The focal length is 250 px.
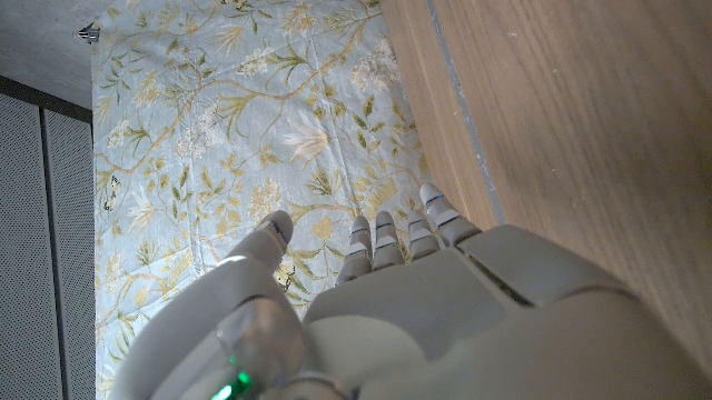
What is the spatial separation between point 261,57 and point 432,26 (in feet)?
1.513

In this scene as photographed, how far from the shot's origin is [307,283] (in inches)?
18.05

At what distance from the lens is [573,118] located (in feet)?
0.431

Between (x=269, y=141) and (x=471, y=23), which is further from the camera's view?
(x=269, y=141)

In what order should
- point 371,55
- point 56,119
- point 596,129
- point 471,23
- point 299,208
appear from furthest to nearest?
point 56,119 → point 371,55 → point 299,208 → point 471,23 → point 596,129

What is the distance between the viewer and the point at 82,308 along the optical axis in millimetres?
1159

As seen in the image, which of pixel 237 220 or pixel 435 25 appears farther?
pixel 237 220

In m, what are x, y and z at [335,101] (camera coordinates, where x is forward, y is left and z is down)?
(0.541, 0.033, -0.210)

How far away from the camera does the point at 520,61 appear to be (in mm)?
159

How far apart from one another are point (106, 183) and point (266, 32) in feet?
1.844

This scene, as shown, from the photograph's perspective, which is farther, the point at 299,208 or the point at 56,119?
the point at 56,119

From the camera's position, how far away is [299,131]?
20.94 inches

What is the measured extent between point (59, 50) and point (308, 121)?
1278 millimetres

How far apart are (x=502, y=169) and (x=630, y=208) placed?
0.354 feet

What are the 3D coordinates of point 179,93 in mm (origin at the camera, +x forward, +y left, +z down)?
(625, 432, -261)

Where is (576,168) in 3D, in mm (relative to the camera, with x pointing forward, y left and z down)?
(138, -126, -19)

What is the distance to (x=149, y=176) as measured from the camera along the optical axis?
0.600 meters

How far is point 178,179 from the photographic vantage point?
22.27 inches

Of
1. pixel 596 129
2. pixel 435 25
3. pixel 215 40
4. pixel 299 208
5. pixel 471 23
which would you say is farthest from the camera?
pixel 215 40

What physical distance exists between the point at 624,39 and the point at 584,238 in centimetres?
9.6

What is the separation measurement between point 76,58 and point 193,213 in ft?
3.792

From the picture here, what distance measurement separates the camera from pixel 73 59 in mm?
1063

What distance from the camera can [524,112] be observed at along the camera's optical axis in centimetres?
16.9
